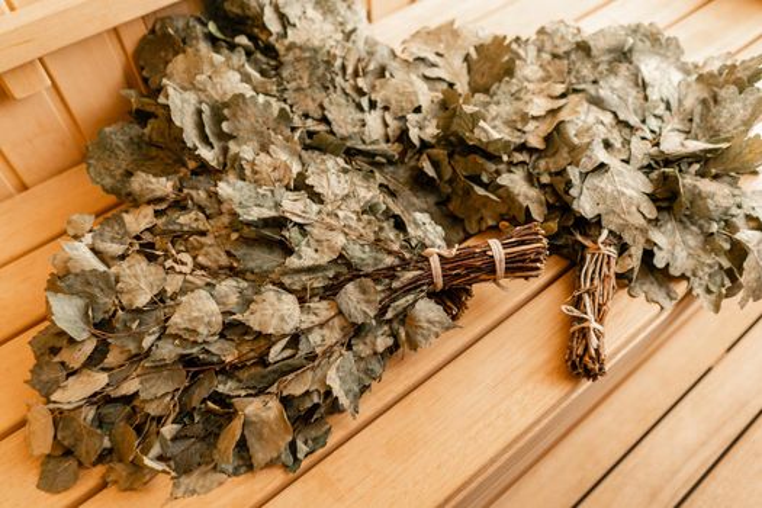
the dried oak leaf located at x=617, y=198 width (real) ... 6.9 centimetres
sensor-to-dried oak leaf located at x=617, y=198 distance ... 76.1 centimetres
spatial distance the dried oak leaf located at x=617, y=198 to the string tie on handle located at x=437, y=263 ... 19.5 centimetres
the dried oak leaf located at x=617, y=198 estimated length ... 9.9 centimetres
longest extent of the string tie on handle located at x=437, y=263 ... 3.8 centimetres
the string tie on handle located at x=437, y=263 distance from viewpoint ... 70.5 centimetres
